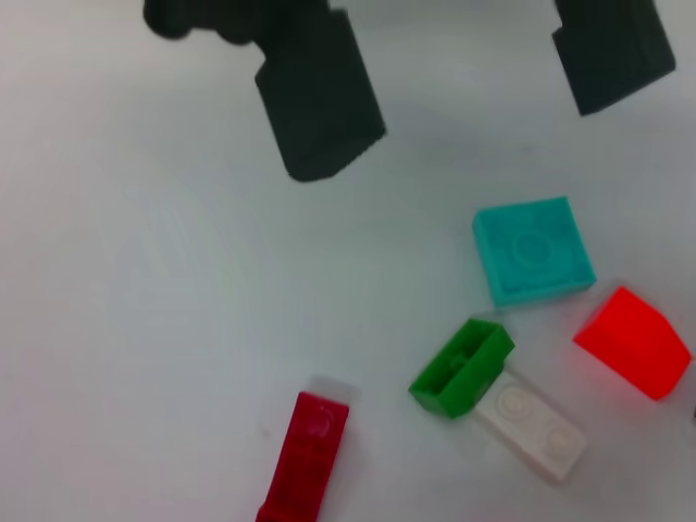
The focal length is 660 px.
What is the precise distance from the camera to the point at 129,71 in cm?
25.1

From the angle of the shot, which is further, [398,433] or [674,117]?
[674,117]

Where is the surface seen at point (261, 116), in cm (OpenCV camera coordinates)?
(-3.5, -5.5, 24.6)

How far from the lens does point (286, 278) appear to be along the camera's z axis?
220 millimetres

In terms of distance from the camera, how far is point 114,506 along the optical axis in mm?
189

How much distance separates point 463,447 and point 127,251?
0.126 m

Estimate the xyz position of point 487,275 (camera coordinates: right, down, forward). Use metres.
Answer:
(0.044, 0.004, 0.220)

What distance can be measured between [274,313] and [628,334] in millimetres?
110

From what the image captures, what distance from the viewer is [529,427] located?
0.643 feet

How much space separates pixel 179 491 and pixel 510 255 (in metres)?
0.125

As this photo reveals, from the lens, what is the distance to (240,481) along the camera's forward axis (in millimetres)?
194

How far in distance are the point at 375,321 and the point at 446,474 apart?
2.04 inches

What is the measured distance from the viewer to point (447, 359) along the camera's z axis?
20.5 centimetres

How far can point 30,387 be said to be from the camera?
201 millimetres

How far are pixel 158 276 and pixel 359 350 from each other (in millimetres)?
71

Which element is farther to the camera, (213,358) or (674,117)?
(674,117)

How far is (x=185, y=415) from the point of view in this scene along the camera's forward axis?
20.1 cm

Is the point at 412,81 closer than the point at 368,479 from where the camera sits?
No

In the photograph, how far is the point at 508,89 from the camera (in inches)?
10.12

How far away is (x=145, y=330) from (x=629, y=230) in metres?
0.169

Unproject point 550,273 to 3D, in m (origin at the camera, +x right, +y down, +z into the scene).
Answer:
(0.064, 0.003, 0.214)
